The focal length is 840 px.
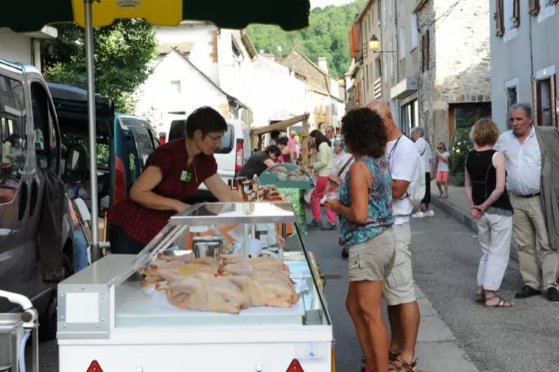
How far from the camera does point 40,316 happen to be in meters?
6.60

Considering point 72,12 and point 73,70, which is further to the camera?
point 73,70

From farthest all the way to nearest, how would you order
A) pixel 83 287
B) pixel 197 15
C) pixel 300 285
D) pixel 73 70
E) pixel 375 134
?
pixel 73 70 → pixel 197 15 → pixel 375 134 → pixel 300 285 → pixel 83 287

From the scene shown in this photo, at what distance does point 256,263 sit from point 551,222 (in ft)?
16.4

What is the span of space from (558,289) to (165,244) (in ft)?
17.4

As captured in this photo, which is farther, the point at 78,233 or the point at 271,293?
the point at 78,233

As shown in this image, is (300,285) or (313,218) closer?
(300,285)

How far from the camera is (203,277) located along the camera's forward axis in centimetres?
367

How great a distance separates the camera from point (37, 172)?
6266 millimetres

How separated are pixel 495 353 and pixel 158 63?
3364 cm

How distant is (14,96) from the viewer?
5.86 metres

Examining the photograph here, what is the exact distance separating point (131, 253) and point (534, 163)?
4412 millimetres

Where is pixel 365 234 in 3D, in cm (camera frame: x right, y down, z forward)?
(53, 30, 516)

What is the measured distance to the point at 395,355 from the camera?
593cm

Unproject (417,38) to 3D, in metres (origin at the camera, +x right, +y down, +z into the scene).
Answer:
(5.53, -5.89, 33.69)

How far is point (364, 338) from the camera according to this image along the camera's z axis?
17.8 feet

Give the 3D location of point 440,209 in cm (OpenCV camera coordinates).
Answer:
(354, 53, 1858)

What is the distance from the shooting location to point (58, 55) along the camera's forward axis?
20.7 m

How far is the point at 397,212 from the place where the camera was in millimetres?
5688

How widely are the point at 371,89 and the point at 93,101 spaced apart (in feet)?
170

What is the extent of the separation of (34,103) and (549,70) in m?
13.2

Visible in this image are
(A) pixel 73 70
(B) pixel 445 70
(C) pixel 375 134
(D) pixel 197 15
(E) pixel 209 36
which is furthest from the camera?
(E) pixel 209 36

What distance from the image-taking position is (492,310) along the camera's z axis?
8000 millimetres
